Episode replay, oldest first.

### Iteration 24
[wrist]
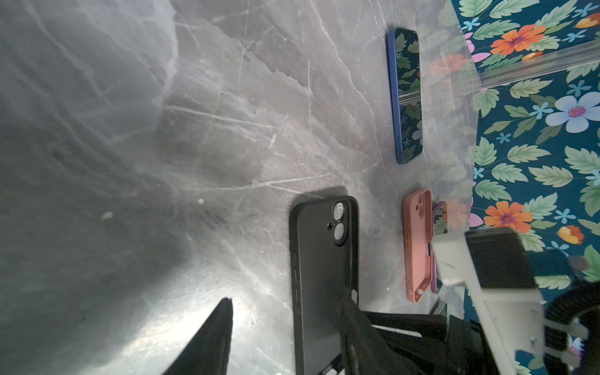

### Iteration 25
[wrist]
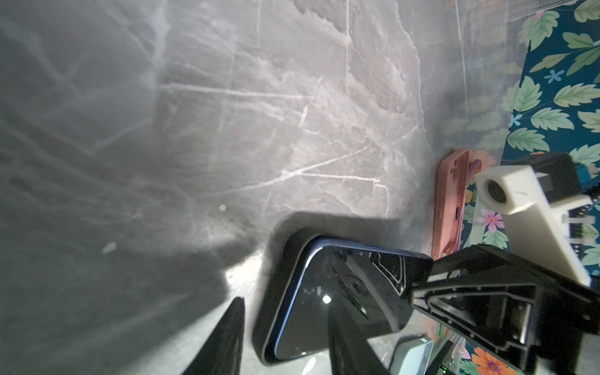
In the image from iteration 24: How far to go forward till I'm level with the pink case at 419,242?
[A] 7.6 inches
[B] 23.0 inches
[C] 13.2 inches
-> [A]
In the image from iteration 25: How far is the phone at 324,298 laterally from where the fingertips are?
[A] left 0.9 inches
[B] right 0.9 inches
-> [B]
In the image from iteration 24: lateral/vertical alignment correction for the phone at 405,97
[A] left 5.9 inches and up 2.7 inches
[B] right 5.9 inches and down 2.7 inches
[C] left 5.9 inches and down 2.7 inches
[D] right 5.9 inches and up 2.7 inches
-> [D]
